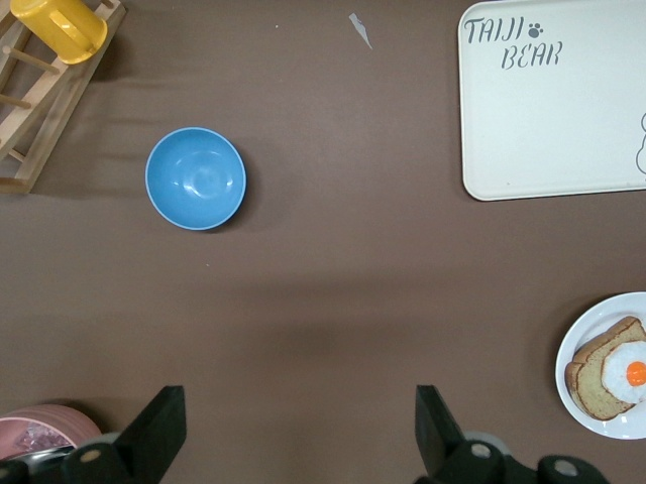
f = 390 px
Should the camera pan right to bring the blue bowl at <196, 176> to the centre of the shot? -> no
For someone standing behind the camera and looking the same way, is the tray at <552, 88> to their left or right? -> right
